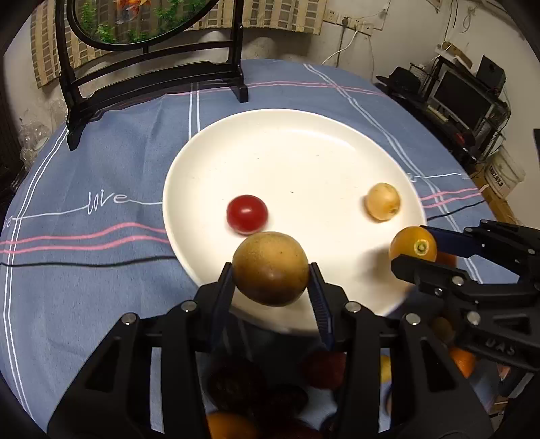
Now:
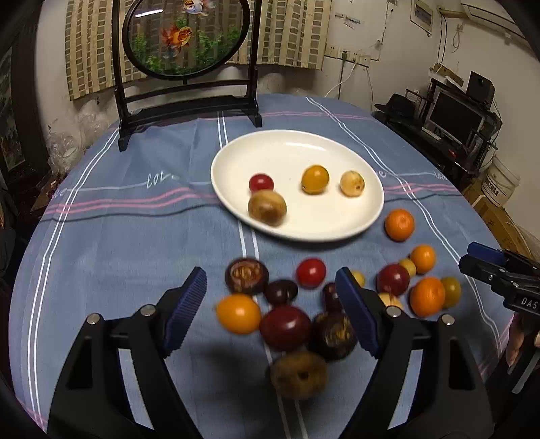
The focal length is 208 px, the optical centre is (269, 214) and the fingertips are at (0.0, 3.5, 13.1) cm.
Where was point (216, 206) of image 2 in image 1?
[174, 260]
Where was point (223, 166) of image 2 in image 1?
[186, 175]
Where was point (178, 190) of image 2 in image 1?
[120, 226]
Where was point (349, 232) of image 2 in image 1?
[390, 303]
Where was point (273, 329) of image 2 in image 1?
out of view
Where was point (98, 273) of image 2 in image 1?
[53, 349]
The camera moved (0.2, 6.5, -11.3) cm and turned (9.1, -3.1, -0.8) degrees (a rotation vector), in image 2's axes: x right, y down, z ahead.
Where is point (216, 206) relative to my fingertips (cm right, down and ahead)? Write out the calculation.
In image 1: (174, 260)
Lens distortion: small
Without the rotation = (174, 260) rotated by (-9.1, 3.1, 0.8) degrees = (182, 293)
Shift in y = 293 - 206 = 87 px
Pixels from centre = 293 - 214 = 79 px
Depth = (focal length * move down - pixels from centre * move ahead) / shift = (208 * 6.5 - 79 * (-11.3)) / 87 = (1352 - (-892.7)) / 87 = 2244.7 / 87 = 25.8 cm
Right of the camera ≈ -6.8 cm
Down from the camera ≈ -1.0 cm
Offset = (right, down, depth) - fingertips = (-6.8, -1.0, 25.8) - (0.0, 3.5, 13.1) = (-6.8, -4.5, 12.7) cm
Between the fingers? no
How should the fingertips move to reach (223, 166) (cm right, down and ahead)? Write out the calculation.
In image 1: (186, 175)
Lens distortion: small
Without the rotation = (186, 175) rotated by (-9.1, 3.1, 0.8) degrees = (200, 208)
Shift in y = 208 - 166 = 42 px
Pixels from centre = 208 - 214 = -6 px
Depth = (focal length * move down - pixels from centre * move ahead) / shift = (208 * 6.5 - (-6) * (-11.3)) / 42 = (1352 - 67.8) / 42 = 1284.2 / 42 = 30.6 cm
Right of the camera ≈ -7.0 cm
Down from the camera ≈ -7.3 cm
Offset = (right, down, depth) - fingertips = (-7.0, -7.3, 30.6) - (0.0, 3.5, 13.1) = (-7.0, -10.8, 17.5) cm
Between the fingers? no
